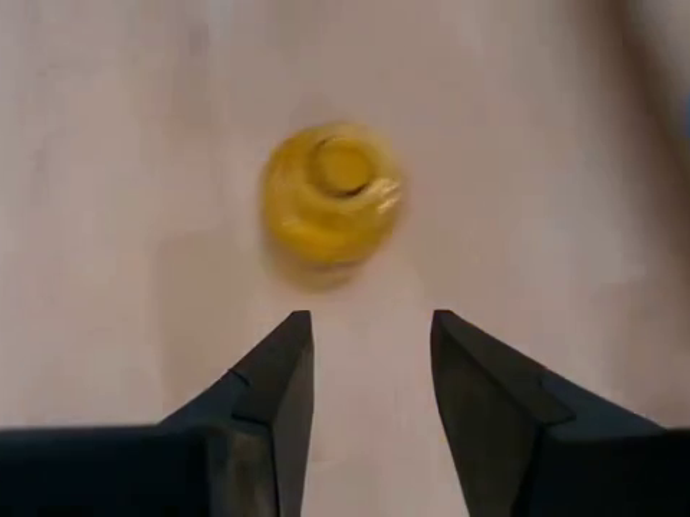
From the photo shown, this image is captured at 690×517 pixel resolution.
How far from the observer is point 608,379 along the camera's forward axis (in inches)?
10.28

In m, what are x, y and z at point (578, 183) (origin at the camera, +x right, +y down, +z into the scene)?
(0.140, -0.045, 0.287)

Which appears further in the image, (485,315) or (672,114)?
(672,114)

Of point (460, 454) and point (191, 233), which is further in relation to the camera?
point (191, 233)

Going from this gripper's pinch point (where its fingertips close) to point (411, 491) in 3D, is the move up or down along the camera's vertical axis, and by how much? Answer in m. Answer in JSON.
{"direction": "down", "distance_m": 0.098}

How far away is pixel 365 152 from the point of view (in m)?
0.196

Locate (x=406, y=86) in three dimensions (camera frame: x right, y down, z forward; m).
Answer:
(0.037, -0.105, 0.288)

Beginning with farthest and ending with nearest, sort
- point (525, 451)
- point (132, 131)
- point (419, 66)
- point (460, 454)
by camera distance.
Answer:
point (419, 66), point (132, 131), point (460, 454), point (525, 451)

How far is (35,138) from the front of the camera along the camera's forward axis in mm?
252

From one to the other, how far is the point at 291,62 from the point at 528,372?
0.837 feet

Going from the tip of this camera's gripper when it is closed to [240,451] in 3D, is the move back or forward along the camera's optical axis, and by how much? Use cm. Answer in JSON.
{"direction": "back", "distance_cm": 6.5}

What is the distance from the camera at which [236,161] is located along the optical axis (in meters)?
0.263

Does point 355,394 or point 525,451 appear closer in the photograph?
point 525,451

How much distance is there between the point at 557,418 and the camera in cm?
6.3

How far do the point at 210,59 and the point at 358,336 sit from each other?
0.607ft

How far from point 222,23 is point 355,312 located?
193mm

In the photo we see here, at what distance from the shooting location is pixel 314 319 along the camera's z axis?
0.249m

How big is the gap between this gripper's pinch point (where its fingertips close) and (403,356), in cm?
14.7

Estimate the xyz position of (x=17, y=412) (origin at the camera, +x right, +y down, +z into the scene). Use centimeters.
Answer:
(-16.0, 7.6, 22.0)

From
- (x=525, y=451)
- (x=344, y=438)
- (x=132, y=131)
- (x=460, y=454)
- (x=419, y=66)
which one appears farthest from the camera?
(x=419, y=66)

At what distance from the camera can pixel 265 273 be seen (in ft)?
0.824

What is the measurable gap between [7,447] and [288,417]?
0.127ft

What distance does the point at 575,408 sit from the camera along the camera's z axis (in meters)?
0.065

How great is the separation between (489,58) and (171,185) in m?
0.211

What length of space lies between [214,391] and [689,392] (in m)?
0.292

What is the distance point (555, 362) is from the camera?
10.22 inches

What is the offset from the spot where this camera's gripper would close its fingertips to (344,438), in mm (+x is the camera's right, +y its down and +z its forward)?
(-6, 73, 127)
